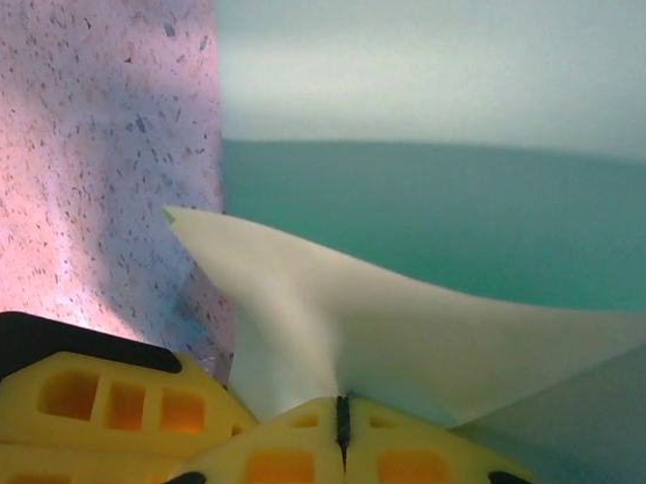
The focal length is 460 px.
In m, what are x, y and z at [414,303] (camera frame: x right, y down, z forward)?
(0.016, 0.011, 0.077)

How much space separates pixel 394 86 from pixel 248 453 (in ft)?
0.20

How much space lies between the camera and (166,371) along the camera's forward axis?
0.10m

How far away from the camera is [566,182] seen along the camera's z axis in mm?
59

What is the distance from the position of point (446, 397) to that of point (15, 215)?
0.657 ft

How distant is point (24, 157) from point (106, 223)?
0.06 meters

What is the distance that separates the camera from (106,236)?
14.8cm

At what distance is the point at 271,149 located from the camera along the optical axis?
9.3 centimetres

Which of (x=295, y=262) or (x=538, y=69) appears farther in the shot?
(x=295, y=262)

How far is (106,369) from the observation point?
9.7cm

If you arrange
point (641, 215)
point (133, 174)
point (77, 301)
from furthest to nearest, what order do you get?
1. point (77, 301)
2. point (133, 174)
3. point (641, 215)

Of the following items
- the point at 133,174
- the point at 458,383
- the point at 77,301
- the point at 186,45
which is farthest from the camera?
the point at 77,301

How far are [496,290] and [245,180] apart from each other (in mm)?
57

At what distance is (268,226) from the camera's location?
3.88 inches

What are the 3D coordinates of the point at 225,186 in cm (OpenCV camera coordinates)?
(-2.2, -1.3, 10.5)

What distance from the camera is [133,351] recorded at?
104 millimetres

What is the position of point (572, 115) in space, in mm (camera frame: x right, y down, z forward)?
(32, -16, 57)

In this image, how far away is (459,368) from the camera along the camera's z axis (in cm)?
7.4

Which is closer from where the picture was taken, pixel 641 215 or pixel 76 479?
pixel 641 215

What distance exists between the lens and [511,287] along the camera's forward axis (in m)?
0.07

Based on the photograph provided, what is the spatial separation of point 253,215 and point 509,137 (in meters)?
0.06

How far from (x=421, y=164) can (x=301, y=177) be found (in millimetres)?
26
